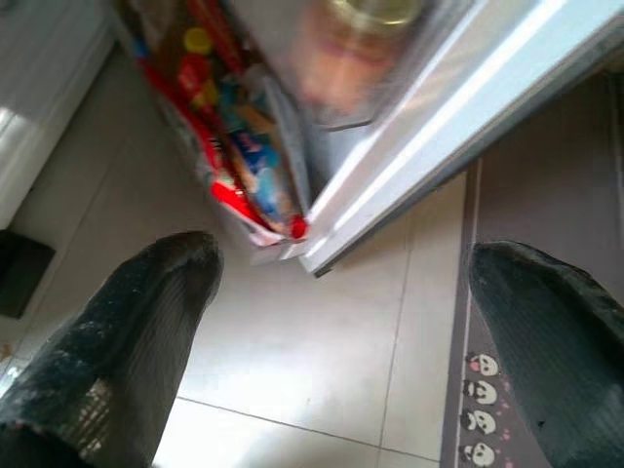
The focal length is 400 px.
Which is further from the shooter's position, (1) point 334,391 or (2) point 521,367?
(1) point 334,391

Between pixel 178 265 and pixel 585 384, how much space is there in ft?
0.242

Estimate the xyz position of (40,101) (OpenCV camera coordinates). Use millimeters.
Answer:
(-462, -218, 661)

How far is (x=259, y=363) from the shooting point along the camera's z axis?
0.666m

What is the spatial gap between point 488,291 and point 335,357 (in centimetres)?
65.2

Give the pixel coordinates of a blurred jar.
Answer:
[356, 44]

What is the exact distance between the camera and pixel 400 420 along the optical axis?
707 millimetres

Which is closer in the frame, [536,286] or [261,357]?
[536,286]

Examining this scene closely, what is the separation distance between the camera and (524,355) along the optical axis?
0.264ft

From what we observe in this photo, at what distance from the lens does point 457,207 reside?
2.963 ft

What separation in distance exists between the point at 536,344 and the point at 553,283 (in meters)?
0.013

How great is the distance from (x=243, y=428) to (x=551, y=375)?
0.642m

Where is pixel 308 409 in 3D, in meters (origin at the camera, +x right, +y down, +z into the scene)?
(-0.007, 0.303, 0.664)

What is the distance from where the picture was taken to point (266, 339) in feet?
2.241

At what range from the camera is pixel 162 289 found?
6.8 cm

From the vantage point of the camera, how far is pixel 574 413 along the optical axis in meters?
0.067

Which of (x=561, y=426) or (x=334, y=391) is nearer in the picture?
(x=561, y=426)

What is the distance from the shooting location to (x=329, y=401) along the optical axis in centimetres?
67.9
